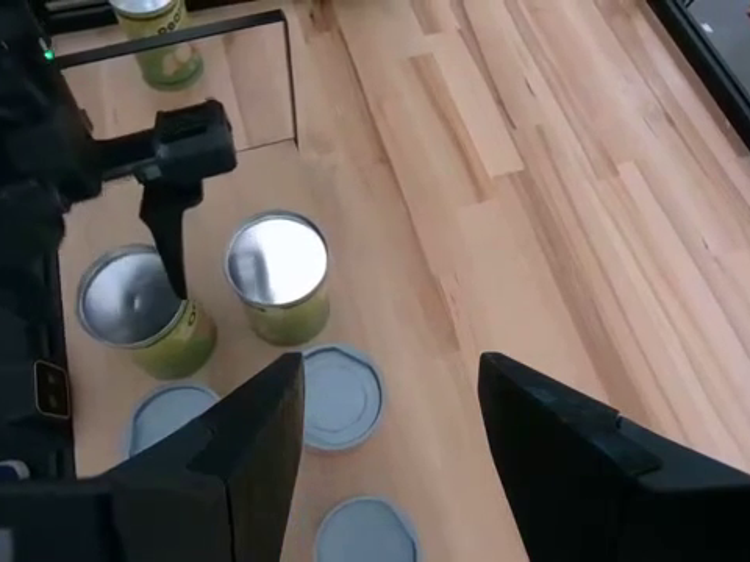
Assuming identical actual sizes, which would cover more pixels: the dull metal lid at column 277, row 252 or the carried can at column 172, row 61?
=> The dull metal lid
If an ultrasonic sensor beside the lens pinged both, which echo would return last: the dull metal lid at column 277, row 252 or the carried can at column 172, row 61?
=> The carried can
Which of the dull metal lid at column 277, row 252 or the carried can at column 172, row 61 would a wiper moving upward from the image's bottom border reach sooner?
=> The dull metal lid
